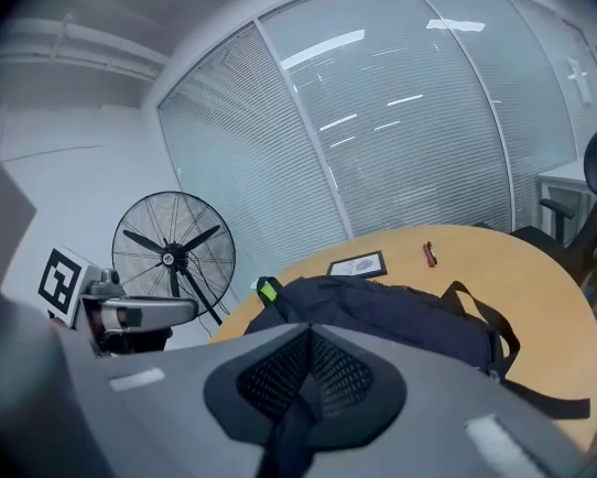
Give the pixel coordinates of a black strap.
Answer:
(285, 451)

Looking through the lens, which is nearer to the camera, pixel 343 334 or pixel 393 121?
pixel 343 334

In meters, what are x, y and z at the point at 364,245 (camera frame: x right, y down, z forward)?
(0.291, 0.026, 0.703)

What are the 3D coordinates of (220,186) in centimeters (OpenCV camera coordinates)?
(-54.0, -36.3, 108.2)

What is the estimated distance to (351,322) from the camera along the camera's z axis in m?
0.255

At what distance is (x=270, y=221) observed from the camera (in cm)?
105.4

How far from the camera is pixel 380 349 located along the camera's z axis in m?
0.059

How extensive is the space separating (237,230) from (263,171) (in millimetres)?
455

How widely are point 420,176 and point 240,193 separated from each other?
1.070 m

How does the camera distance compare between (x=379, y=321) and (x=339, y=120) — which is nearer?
(x=379, y=321)

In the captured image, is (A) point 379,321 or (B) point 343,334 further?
(A) point 379,321

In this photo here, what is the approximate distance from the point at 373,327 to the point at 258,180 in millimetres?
988

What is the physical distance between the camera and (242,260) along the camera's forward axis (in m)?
1.222

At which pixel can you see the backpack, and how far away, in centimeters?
[397,307], 23.0 centimeters

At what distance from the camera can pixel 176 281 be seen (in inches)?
34.14

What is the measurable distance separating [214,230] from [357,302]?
95.5cm

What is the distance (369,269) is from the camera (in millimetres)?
485

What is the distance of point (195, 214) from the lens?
930 millimetres

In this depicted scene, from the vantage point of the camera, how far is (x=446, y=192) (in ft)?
2.270
